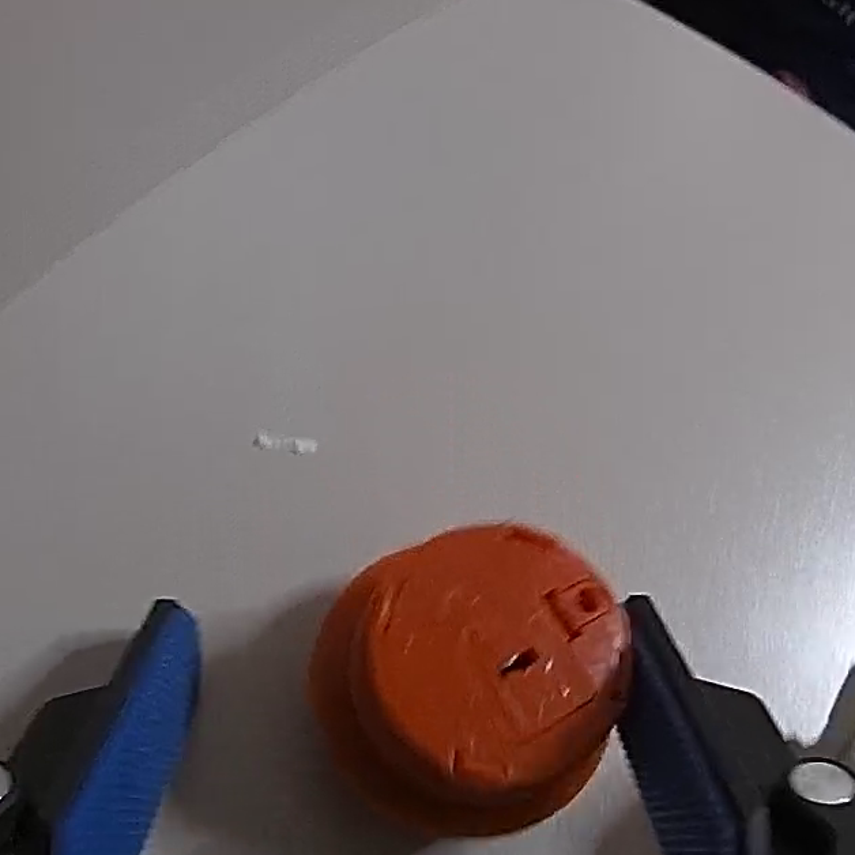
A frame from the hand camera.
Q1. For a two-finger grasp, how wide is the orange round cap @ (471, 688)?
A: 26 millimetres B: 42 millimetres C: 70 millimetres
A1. B

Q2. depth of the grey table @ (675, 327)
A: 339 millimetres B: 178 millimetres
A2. B

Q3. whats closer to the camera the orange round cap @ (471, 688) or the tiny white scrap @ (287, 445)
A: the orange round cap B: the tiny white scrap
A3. A

